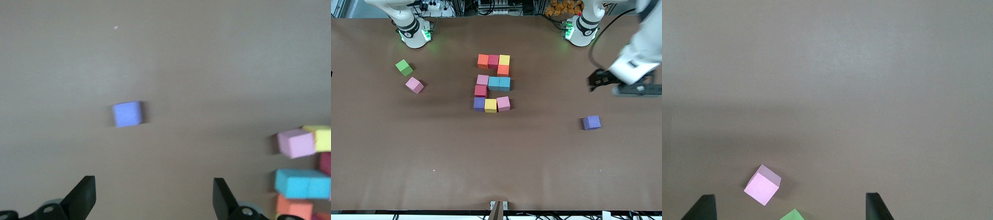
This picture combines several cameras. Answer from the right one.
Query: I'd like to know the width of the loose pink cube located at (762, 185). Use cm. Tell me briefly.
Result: Width-wise, the loose pink cube located at (762, 185) comes in at 6.6 cm.
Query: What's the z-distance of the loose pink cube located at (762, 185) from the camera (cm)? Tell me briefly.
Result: Along the camera's viewing axis, the loose pink cube located at (762, 185) is 60.7 cm out.
